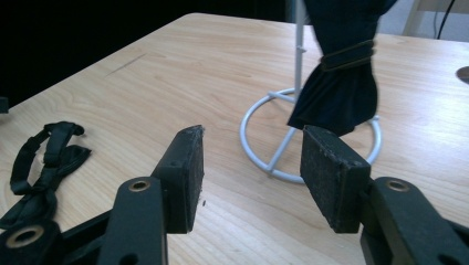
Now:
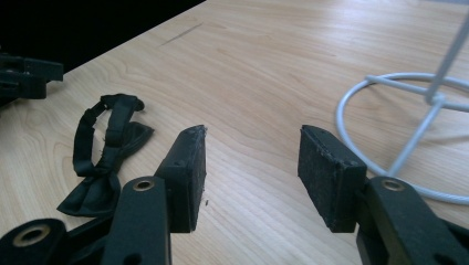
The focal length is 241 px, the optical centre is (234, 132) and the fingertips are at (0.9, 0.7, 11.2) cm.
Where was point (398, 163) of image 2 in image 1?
[274, 158]
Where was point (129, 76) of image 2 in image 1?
[75, 105]
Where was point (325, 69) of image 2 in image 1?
[240, 88]
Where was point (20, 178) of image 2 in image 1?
out of view
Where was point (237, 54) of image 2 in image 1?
[171, 80]
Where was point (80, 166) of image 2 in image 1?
[16, 186]
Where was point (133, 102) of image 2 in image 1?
[70, 127]
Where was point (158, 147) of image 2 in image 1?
[94, 165]
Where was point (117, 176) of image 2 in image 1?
[54, 192]
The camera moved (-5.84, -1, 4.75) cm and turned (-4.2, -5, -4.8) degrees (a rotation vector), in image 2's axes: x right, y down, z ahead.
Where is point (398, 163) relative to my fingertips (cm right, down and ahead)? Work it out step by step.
Match in image 1: (274, 158)
Lens distortion: small
With the camera's turn undone = (274, 158) rotated by (4.2, 5, 4.8) degrees = (294, 145)
Shift in x = 294 - 398 = -104 px
Pixels from centre = 294 - 234 = 60 px
Depth = (focal length · move right - pixels from centre · move ahead) / shift = (241 · (-5.84) - 60 · 4.75) / (-104) = (-1407.44 - 285) / (-104) = -1692.44 / (-104) = 16.3 cm
Right of the camera = (x - centre x) · depth / focal length = (398 - 234) · 16.3 / 241 = 11.1 cm
Down from the camera = (y - centre y) · depth / focal length = (163 - 132) · 16.3 / 241 = 2.1 cm
From the fingertips = (right, down, depth) - fingertips = (11.1, 2.1, 16.3) - (0.9, 0.7, 11.2) = (10.2, 1.4, 5.1) cm
Is that point where the fingertips would close? no
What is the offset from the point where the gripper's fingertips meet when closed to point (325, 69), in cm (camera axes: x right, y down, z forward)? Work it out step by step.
Match in image 1: (240, 88)
Lens distortion: small
With the camera's turn undone = (240, 88) rotated by (4.2, 5, 4.8) degrees = (266, 71)
Shift in x = 266 - 325 = -59 px
Pixels from centre = 266 - 234 = 32 px
Depth = (focal length · move right - pixels from centre · move ahead) / shift = (241 · (-5.84) - 32 · 4.75) / (-59) = (-1407.44 - 152) / (-59) = -1559.44 / (-59) = 26.4 cm
Right of the camera ≈ 10.1 cm
Down from the camera ≈ -7.0 cm
From the fingertips = (right, down, depth) - fingertips = (10.1, -7.0, 26.4) - (0.9, 0.7, 11.2) = (9.2, -7.7, 15.2) cm
Is that point where the fingertips would close? no
